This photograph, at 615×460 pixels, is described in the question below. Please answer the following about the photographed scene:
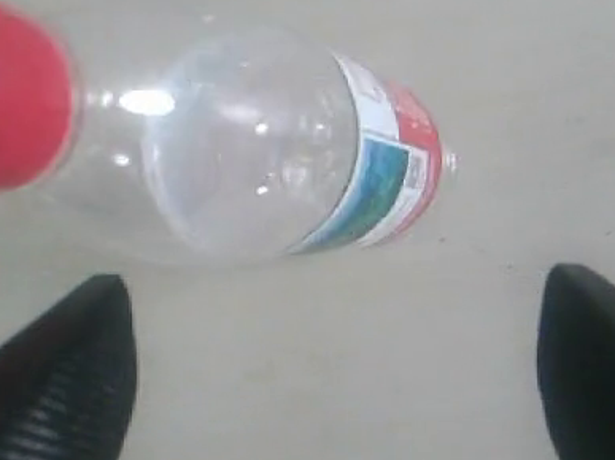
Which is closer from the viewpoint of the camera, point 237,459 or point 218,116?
point 218,116

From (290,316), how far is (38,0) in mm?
208

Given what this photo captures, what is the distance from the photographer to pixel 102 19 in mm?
388

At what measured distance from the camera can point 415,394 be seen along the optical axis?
1.081 ft

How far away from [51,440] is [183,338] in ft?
0.884

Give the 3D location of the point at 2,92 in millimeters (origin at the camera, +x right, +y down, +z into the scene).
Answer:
(-42, -19, 110)

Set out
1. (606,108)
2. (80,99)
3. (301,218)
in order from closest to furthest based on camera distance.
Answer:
(80,99)
(301,218)
(606,108)

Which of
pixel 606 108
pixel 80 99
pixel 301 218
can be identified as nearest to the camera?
pixel 80 99

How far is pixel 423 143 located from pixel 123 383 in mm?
168

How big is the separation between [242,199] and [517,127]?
0.197 metres

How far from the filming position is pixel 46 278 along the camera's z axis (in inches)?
14.97

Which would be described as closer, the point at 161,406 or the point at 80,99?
the point at 80,99

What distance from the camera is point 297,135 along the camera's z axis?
17.1cm

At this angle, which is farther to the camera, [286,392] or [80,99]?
[286,392]

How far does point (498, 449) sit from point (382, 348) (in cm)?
6.1

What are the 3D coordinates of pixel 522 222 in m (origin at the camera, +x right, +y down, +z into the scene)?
(0.090, -0.003, 0.325)

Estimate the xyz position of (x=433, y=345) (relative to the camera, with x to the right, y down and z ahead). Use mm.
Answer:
(53, 48, 330)

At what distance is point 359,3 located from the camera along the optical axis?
0.355 metres

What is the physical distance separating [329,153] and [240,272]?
18.3 cm

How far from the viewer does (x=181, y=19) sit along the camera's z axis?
37.7 cm

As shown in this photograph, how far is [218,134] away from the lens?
158 millimetres

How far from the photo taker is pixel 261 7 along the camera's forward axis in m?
0.367

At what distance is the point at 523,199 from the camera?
1.070 ft
